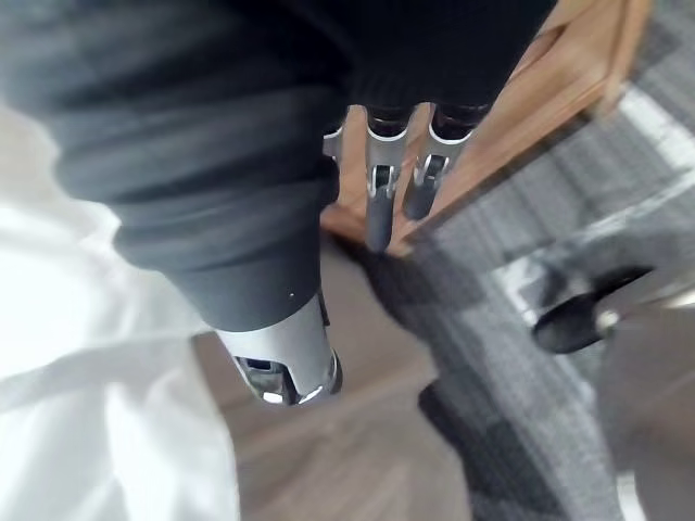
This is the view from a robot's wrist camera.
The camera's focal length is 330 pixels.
### camera to the spot at 300,373 distance pls
Report lengths in cm. Just the number.
9.1

### Which one is less deep in the scene, the spot at 400,274 or the spot at 541,346?
spot at 541,346

### What is the distance between the camera and the spot at 520,249 (cm)? Just the number.
58.1

### Give me the range from the camera to the spot at 641,193. Report lengths in cm. Just the number.
51.4

### Determine the distance from the spot at 541,346 to the spot at 416,333. Report lengths in cm. Just the number.
20.7

### The spot at 665,240 — depth (cm)? Just the number.
49.0

### How long would a straight line from the spot at 400,274 to the spot at 641,193 be (cm)? Just the number.
40.5

### How far from the camera would you say the spot at 416,333 is (cm)? Just the number.
63.9

